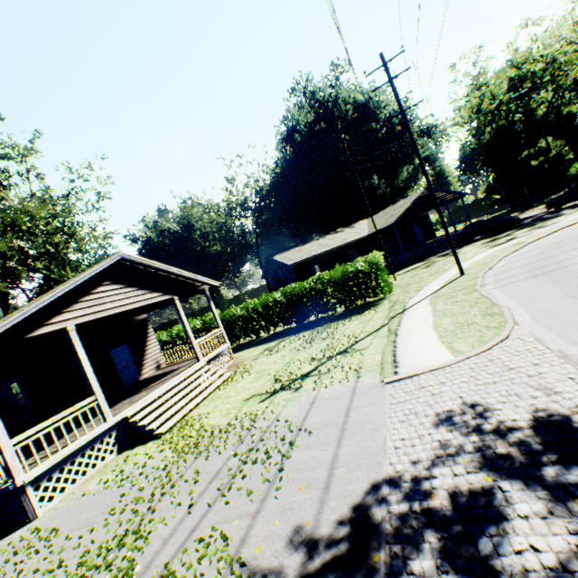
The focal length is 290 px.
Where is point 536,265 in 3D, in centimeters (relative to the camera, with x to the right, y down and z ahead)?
(1012, -94, 1184)

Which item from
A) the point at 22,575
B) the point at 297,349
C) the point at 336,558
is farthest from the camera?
the point at 297,349

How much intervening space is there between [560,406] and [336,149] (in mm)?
45882

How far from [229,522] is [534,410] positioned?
16.7 ft

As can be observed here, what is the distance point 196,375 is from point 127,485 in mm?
5801

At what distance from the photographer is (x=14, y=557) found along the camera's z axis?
19.8ft

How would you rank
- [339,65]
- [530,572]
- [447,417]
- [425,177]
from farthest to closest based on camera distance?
[339,65] → [425,177] → [447,417] → [530,572]

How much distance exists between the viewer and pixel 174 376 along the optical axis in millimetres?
13500

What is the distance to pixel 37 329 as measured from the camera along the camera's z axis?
862 centimetres

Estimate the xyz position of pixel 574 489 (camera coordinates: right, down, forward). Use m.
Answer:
(3.08, 2.15, 3.11)

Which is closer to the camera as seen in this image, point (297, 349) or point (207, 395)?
point (207, 395)

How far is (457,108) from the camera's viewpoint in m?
33.4

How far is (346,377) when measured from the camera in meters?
8.27

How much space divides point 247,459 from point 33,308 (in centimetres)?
742

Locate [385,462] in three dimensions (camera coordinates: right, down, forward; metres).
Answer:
(1.53, 2.77, 4.61)

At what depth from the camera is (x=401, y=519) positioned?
359 cm

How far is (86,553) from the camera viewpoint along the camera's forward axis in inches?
204

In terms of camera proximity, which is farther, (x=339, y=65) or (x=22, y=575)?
(x=339, y=65)

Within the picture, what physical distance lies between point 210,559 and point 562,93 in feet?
213

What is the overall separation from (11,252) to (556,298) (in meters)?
43.5

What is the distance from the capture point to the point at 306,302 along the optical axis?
1844 cm

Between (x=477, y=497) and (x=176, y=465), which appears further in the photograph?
(x=176, y=465)

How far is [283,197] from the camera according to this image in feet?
164
